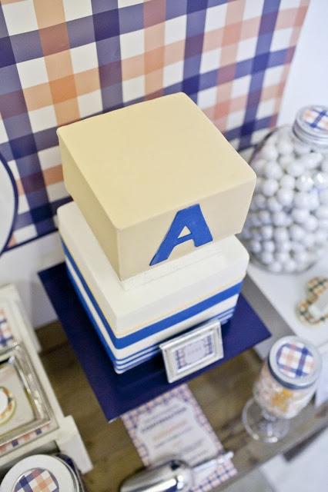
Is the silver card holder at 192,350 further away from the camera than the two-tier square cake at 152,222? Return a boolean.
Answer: true
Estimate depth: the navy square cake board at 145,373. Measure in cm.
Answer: 94.8
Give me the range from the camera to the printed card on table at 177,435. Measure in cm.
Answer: 104.5
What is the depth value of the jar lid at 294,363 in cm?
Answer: 94.4
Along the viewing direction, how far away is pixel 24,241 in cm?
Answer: 99.5
